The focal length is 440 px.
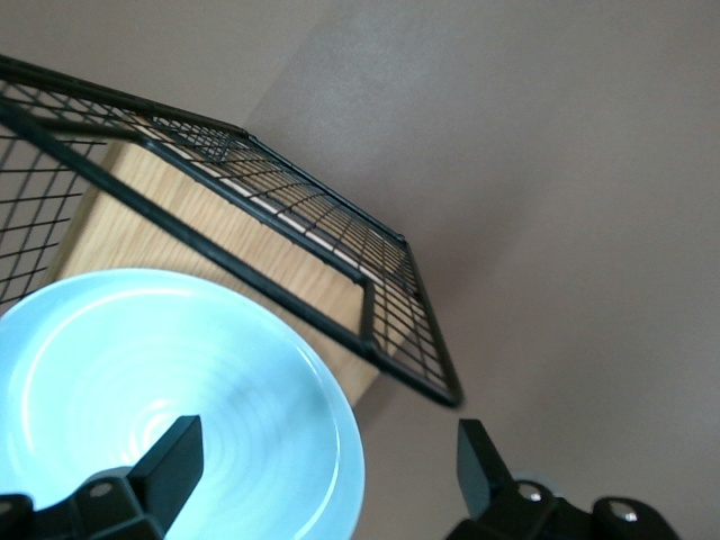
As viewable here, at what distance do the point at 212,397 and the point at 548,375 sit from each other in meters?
0.29

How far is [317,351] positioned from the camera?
0.20 meters

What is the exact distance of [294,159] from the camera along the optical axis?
13.51 inches

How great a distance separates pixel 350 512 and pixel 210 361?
9.0cm

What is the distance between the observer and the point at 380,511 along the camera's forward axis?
417mm

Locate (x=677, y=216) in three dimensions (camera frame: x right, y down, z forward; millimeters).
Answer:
(250, -44, 342)

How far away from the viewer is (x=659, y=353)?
37.0 centimetres

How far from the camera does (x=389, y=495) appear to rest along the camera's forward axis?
412mm

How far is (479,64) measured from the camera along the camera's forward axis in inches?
12.68

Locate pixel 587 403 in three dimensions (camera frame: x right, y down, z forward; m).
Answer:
(0.199, 0.117, 0.383)

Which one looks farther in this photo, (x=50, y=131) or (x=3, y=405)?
(x=3, y=405)

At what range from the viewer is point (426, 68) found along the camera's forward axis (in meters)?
0.32

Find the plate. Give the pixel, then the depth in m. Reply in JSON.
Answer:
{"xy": [169, 383], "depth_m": 0.197}

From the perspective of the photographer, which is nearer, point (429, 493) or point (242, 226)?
point (242, 226)

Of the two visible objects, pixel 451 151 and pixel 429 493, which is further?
pixel 429 493

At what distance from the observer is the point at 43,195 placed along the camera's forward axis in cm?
35.8

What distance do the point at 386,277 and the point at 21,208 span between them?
1.126 feet

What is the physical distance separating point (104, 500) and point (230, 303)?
94 mm
